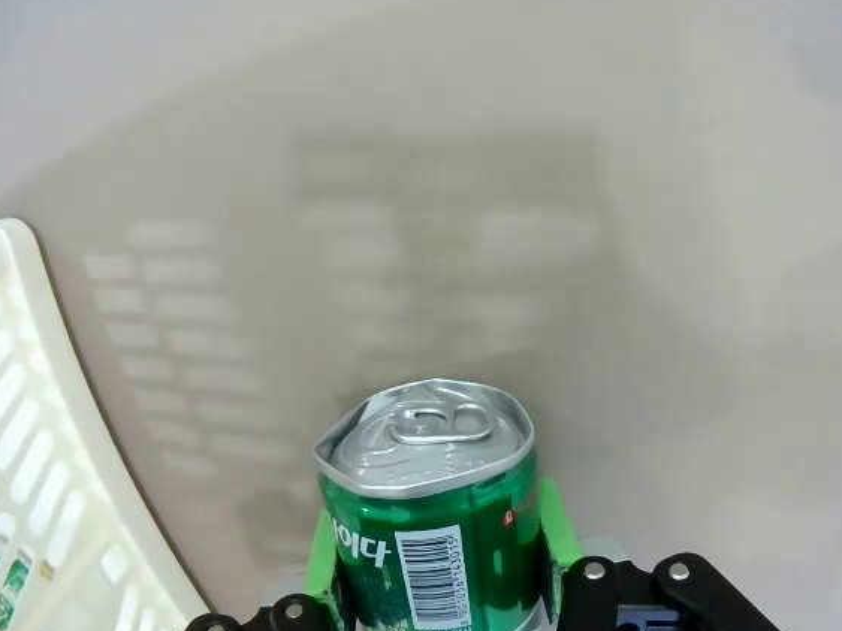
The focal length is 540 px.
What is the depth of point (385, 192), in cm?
12.5
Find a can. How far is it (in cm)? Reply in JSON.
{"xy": [426, 480], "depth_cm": 10.6}
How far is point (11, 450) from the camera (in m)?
0.105
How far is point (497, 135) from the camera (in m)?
0.118
